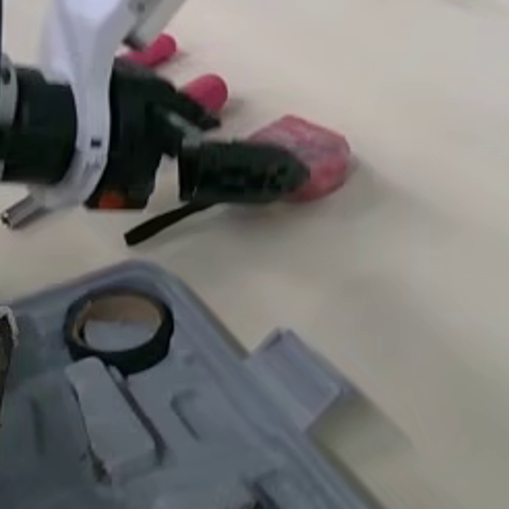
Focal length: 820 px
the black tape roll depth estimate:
35 cm.
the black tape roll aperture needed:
5 cm.
